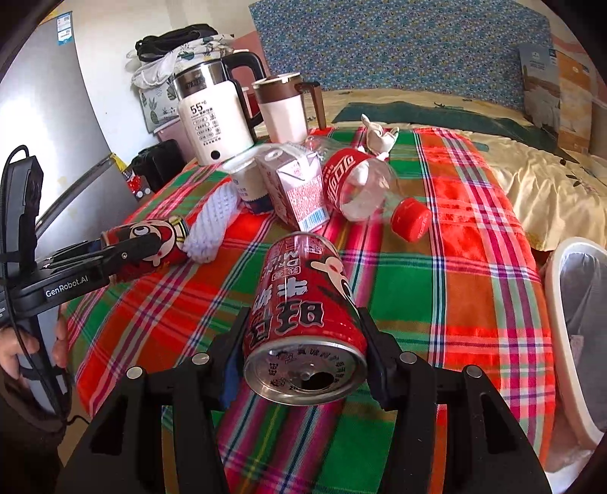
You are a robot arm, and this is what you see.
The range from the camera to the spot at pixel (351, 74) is 1086 millimetres.
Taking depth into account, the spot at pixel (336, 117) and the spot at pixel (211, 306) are 859 millimetres apart.
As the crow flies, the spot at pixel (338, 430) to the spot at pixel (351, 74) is 1573 millimetres.
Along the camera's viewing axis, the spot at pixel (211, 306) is 173 millimetres out.
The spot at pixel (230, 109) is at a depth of 378 millimetres.
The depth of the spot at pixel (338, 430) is 96 millimetres.
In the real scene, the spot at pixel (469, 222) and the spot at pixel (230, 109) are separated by 439 millimetres, point to point.
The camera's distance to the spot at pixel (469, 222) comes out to 176 millimetres.
